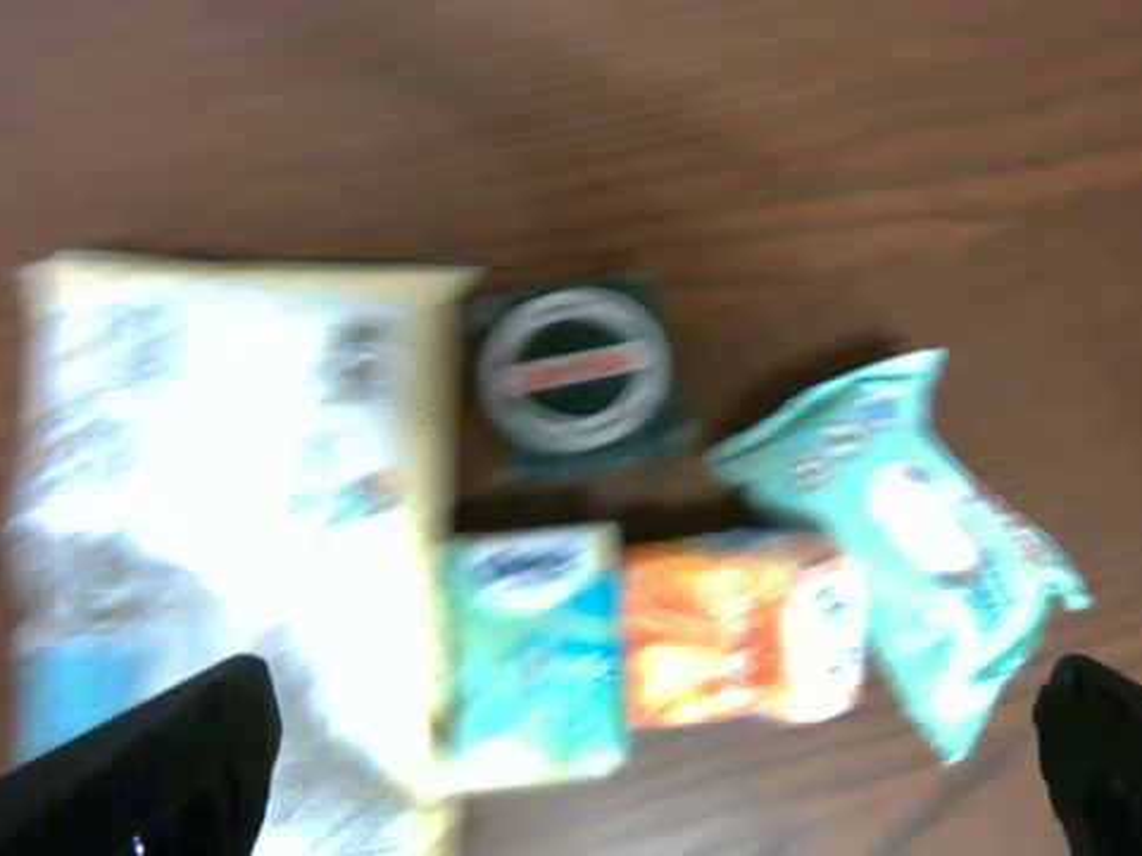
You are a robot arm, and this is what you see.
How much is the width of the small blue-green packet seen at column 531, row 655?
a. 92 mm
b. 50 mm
b. 50 mm

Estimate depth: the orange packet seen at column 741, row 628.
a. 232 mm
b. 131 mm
a. 232 mm

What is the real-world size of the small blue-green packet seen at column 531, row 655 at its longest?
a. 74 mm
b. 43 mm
a. 74 mm

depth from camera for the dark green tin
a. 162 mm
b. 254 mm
b. 254 mm

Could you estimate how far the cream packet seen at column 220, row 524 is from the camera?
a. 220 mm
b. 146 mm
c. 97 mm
a. 220 mm

